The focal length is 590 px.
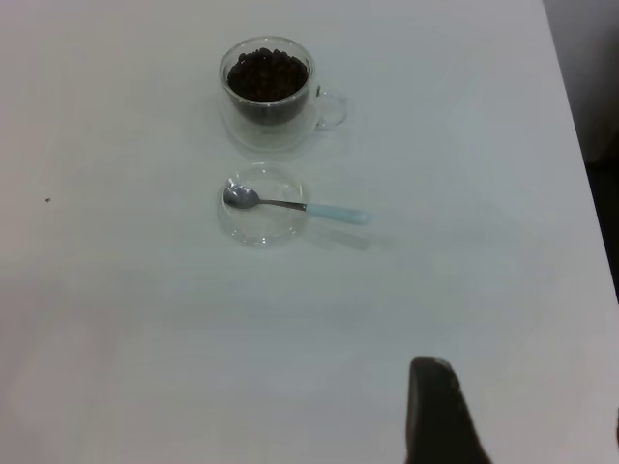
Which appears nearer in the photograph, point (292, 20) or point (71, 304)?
point (71, 304)

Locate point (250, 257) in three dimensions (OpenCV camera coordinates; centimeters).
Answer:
(-4.8, 1.8, 52.3)

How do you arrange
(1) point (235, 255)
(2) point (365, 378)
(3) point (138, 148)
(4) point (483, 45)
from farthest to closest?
(4) point (483, 45), (3) point (138, 148), (1) point (235, 255), (2) point (365, 378)

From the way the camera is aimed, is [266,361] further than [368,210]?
No

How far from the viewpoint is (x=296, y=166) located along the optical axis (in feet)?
1.88

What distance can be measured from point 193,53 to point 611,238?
625 millimetres

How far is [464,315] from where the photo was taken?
1.629ft

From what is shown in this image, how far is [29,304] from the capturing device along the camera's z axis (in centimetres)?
49.9

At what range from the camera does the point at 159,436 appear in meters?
0.45

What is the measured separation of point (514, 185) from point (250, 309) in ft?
0.90

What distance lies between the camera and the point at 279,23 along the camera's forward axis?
0.67 metres

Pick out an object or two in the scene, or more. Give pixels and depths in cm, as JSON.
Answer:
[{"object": "blue spoon", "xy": [295, 205], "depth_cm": 54.8}, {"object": "coffee cup", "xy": [269, 87], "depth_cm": 54.5}]

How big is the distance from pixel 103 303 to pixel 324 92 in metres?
0.31

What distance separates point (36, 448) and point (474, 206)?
16.43 inches

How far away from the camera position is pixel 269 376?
1.545 ft

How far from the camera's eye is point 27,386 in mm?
465

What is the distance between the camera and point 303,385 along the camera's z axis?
468 millimetres

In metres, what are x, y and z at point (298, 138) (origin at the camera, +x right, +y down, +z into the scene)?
(-0.006, -0.099, 0.590)
